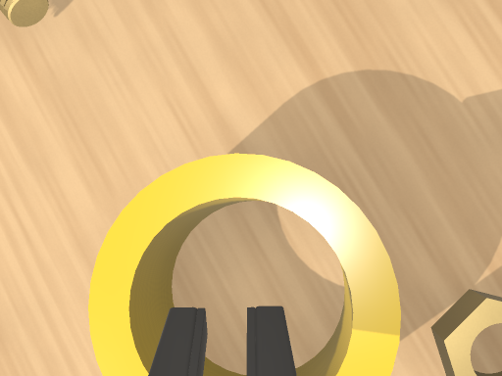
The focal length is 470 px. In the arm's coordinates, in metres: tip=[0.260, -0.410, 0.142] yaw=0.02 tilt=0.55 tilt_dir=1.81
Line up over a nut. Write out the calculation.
Nut: pixel (464, 330)
Spot straight below the gripper: (250, 292)
Error right in the picture ≈ 0.082 m
Error up in the picture ≈ -0.011 m
Picture right, in the arm's axes = (cos(yaw), sin(yaw)) = (cos(0.02), sin(0.02)) = (1.000, 0.020)
Picture up, in the arm's axes = (-sin(yaw), cos(yaw)) = (-0.020, 1.000)
Move = error right × picture right + error up × picture up = 0.082 × (1.000, 0.020) + (-0.011) × (-0.020, 1.000) = (0.082, -0.009) m
Goal = tip + move = (0.260, -0.410) + (0.082, -0.009) = (0.342, -0.419) m
Distance to move = √(0.082² + (-0.009)²) = 0.082 m
Lined up before the move (within 0.02 m)? 0.082 ≥ 0.02, so no
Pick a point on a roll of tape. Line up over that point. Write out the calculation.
Roll of tape: pixel (175, 213)
Spot straight below the gripper: (250, 292)
Error right in the picture ≈ -0.018 m
Error up in the picture ≈ 0.034 m
Picture right, in the arm's axes = (cos(yaw), sin(yaw)) = (cos(0.02), sin(0.02)) = (1.000, 0.020)
Picture up, in the arm's axes = (-sin(yaw), cos(yaw)) = (-0.020, 1.000)
Move = error right × picture right + error up × picture up = -0.018 × (1.000, 0.020) + 0.034 × (-0.020, 1.000) = (-0.019, 0.034) m
Goal = tip + move = (0.260, -0.410) + (-0.019, 0.034) = (0.241, -0.376) m
Distance to move = √((-0.019)² + 0.034²) = 0.039 m
Lined up before the move (within 0.02 m)? 0.039 ≥ 0.02, so no
